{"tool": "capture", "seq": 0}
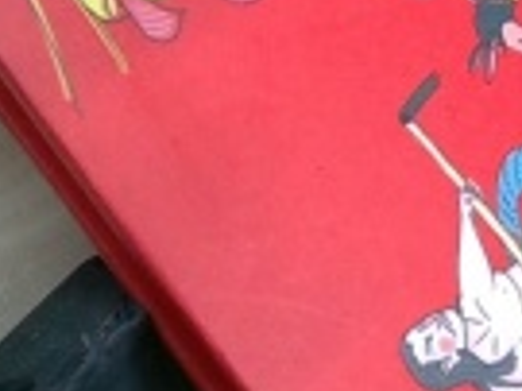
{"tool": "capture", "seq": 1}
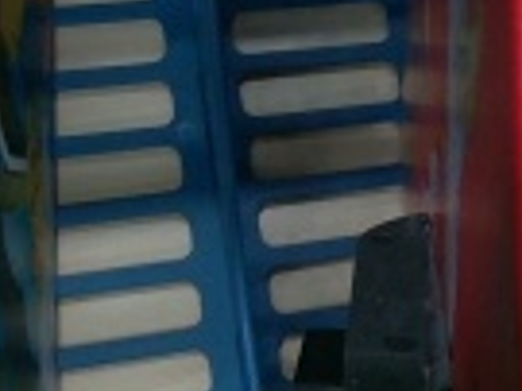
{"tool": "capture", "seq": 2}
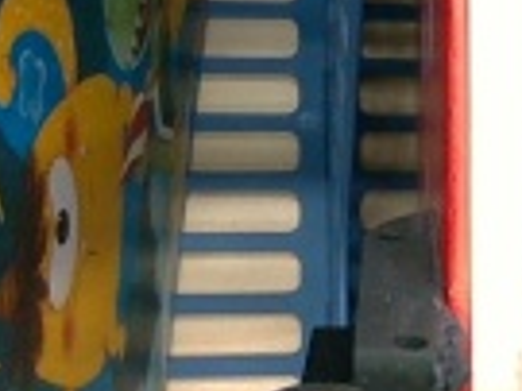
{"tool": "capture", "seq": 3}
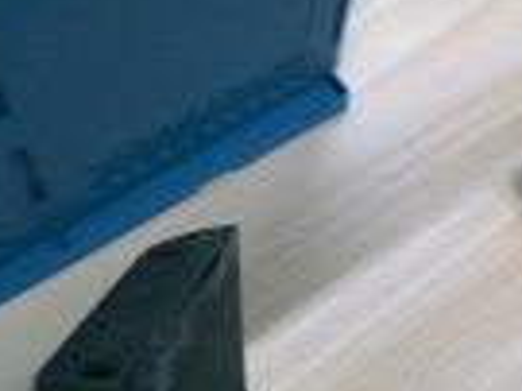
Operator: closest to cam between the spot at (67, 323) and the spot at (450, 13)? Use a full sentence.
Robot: Of the spot at (67, 323) and the spot at (450, 13), the one in front from the camera's view is the spot at (67, 323).
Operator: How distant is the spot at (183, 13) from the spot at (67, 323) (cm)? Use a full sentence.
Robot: Between the spot at (67, 323) and the spot at (183, 13), the distance is 8.0cm.
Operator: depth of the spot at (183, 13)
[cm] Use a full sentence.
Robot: The camera is separated from the spot at (183, 13) by 17.2cm.
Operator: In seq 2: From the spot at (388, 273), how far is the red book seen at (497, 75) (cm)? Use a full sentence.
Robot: The segment joining the spot at (388, 273) and the red book seen at (497, 75) has a length of 2.6cm.
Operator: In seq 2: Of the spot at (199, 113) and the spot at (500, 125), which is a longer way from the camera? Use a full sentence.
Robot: Out of the spot at (199, 113) and the spot at (500, 125), the one further from the camera is the spot at (199, 113).
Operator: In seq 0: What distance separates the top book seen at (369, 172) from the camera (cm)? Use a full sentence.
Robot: The distance from the camera to the top book seen at (369, 172) is 8.9cm.
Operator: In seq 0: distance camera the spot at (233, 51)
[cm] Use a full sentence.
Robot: The distance between the lens and the spot at (233, 51) is 8.9cm.
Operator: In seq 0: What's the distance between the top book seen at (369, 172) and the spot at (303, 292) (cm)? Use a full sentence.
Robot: The vector from the top book seen at (369, 172) to the spot at (303, 292) has a length of 1.5cm.
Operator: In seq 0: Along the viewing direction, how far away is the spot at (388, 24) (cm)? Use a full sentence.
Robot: The estimated depth of the spot at (388, 24) from the camera is 9.6cm.
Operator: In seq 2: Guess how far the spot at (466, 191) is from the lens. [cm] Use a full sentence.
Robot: The scene depth at the spot at (466, 191) is 9.0cm.
